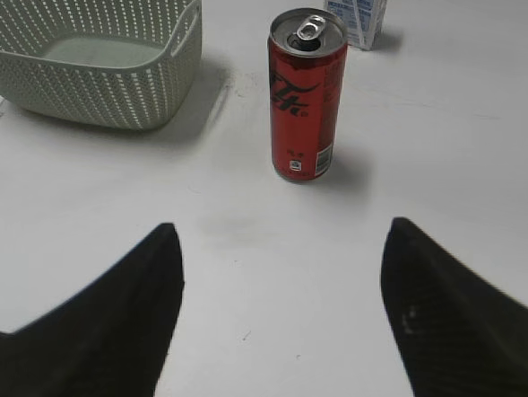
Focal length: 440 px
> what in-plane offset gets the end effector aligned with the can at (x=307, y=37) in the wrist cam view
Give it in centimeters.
It needs 1.9 cm to the right and 3.0 cm up.
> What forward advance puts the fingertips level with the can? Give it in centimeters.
Estimated 19.8 cm.
